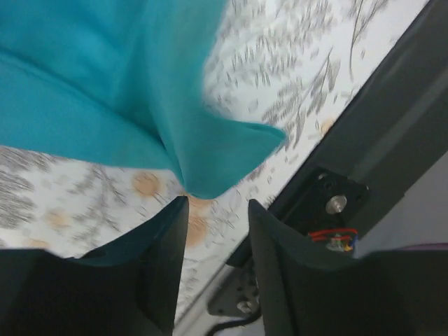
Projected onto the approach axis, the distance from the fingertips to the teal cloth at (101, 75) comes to 4.8 cm.
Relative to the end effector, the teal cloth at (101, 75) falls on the left.
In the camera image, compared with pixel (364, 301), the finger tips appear higher.
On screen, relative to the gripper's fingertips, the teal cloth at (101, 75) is higher.
